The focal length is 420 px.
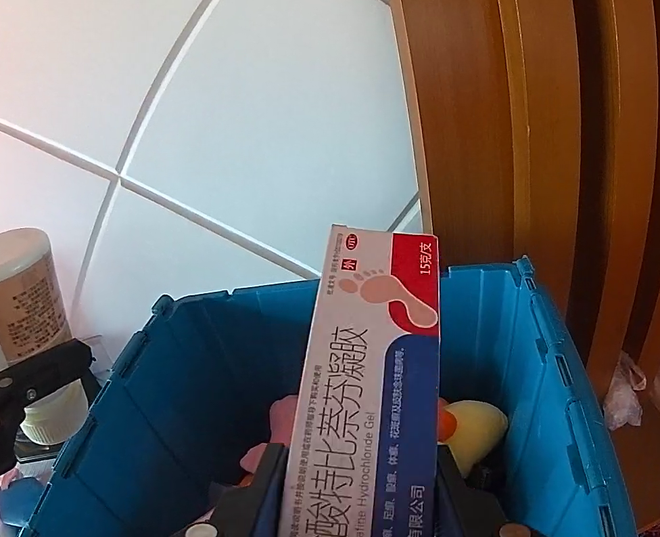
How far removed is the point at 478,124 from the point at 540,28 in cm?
15.3

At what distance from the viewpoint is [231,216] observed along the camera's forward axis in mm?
630

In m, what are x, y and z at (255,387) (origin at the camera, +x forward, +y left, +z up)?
(0.501, 0.094, -0.146)

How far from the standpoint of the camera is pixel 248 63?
527mm

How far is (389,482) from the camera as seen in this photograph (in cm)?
9.2

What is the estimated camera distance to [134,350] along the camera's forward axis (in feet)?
1.265

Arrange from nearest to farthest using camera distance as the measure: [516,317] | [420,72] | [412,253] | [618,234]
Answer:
[412,253] < [516,317] < [420,72] < [618,234]

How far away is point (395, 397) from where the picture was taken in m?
0.107

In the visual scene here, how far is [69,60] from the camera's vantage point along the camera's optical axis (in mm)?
483

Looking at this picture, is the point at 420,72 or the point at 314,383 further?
the point at 420,72

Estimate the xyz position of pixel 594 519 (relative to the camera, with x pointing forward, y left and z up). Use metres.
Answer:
(0.153, -0.137, -0.122)

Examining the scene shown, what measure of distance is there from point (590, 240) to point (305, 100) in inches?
18.02

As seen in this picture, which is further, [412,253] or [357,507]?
[412,253]

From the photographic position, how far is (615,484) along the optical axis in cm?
16.3

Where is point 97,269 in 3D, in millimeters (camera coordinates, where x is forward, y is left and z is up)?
(642, 400, 14)

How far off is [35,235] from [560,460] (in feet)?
1.042

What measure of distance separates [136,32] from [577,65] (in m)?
0.572

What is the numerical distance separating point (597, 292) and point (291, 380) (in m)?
0.487

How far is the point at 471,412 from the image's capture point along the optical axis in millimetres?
380

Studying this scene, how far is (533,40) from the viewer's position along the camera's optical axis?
15.14 inches

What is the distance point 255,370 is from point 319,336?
39.5cm

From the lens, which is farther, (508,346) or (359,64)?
(359,64)

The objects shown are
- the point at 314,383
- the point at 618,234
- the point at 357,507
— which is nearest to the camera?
the point at 357,507
